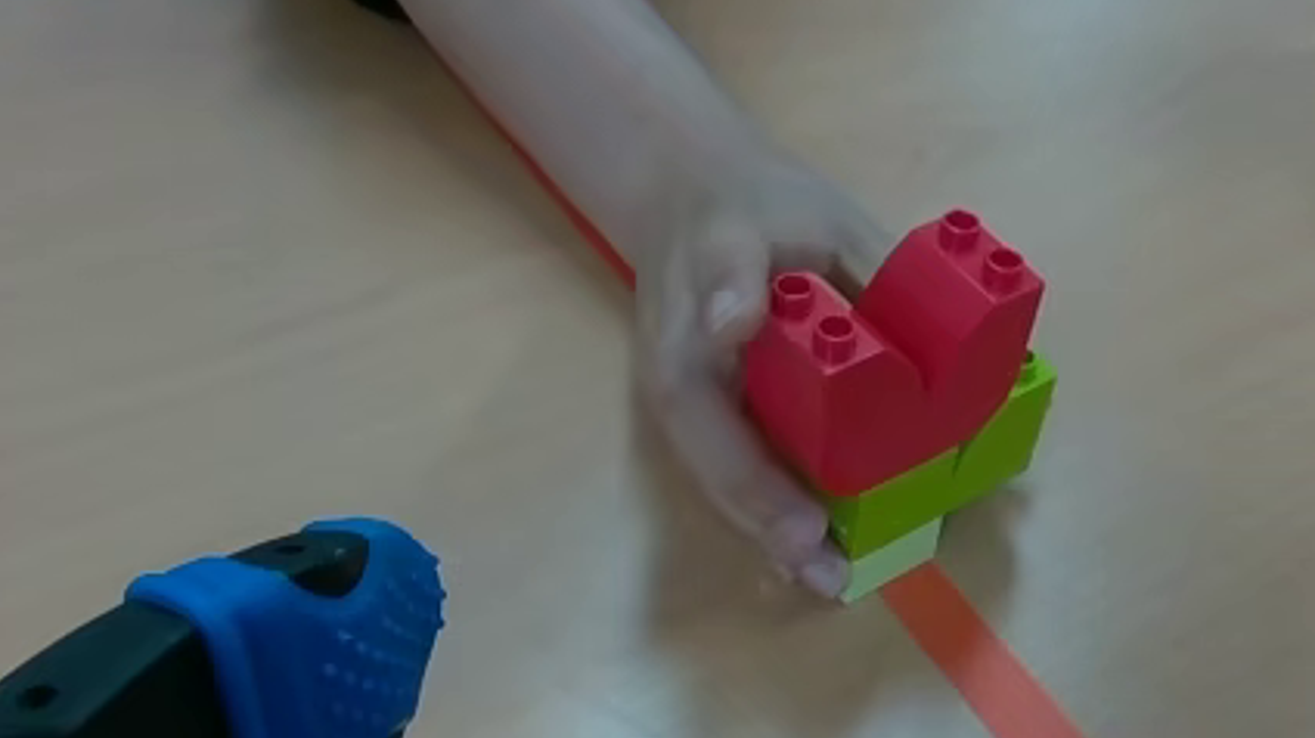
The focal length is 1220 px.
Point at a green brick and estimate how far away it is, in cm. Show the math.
Location: (1000, 451)
Endpoints: (959, 507), (1052, 375)
Size in the image = sqrt((1052 - 959)^2 + (507 - 375)^2) = 161 px
Real size ≈ 4.6 cm
Distance = focal length * real size / size in the image = 1220 * 4.6 / 161 = 34.9 cm
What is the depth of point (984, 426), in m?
0.314
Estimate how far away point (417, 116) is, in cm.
45.9
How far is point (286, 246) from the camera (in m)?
0.412
